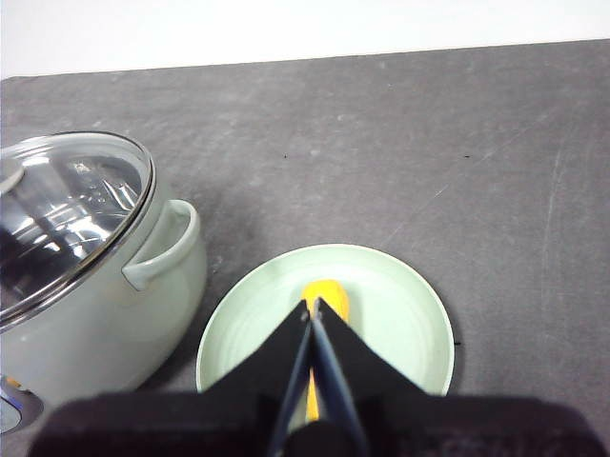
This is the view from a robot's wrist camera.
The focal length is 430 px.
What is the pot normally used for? Cooking food.
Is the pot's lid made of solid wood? No, the lid is see-through with a metal rim.
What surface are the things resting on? They are on a dark grey, flat surface.
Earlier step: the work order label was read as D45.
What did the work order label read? D45
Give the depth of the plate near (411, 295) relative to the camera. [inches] It's about 14.3 in away.
